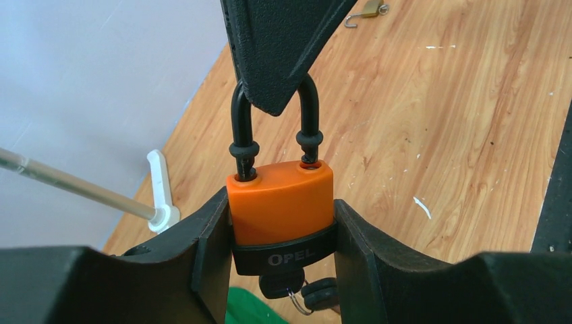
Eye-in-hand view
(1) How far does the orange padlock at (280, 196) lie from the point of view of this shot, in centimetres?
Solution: 11.2 centimetres
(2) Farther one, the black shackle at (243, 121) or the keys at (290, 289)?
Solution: the keys
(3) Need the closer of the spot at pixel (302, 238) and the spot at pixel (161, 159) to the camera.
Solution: the spot at pixel (302, 238)
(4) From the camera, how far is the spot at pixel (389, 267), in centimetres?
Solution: 6.1 centimetres
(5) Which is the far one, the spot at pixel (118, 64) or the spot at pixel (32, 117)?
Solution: the spot at pixel (118, 64)
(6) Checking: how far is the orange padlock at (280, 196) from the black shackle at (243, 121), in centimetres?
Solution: 3.2 centimetres
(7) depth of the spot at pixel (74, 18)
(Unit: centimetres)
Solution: 52.3 centimetres
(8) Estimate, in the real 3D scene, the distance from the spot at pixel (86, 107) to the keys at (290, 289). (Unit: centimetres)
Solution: 62.5 centimetres
